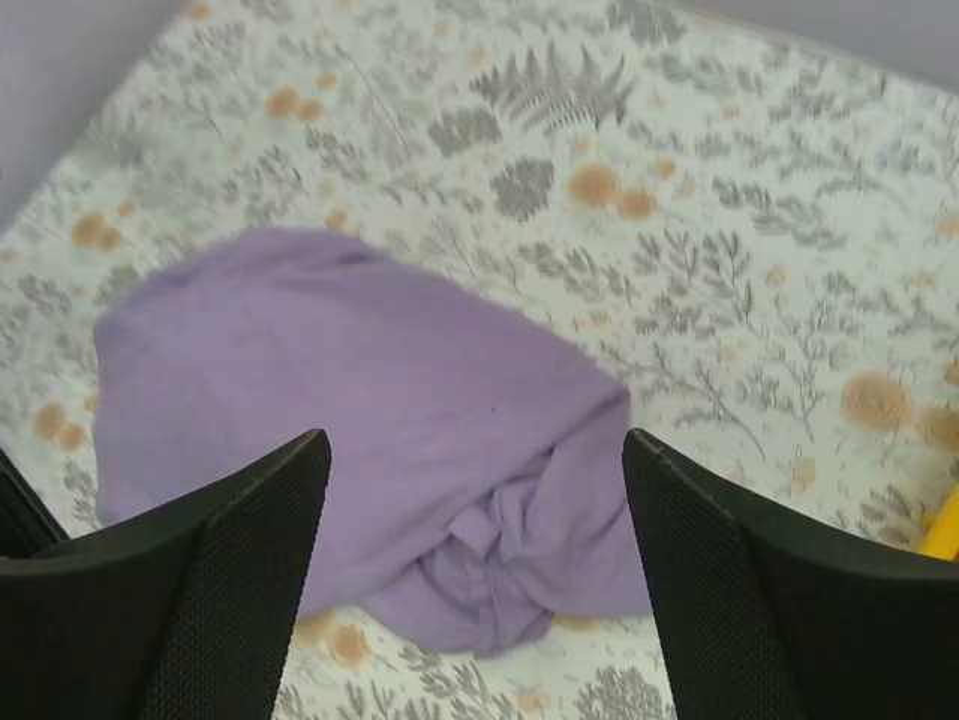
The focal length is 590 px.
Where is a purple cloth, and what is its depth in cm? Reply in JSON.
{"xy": [477, 516], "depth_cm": 41.7}
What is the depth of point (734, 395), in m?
0.410
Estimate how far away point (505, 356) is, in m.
0.466
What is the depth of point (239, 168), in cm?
61.2
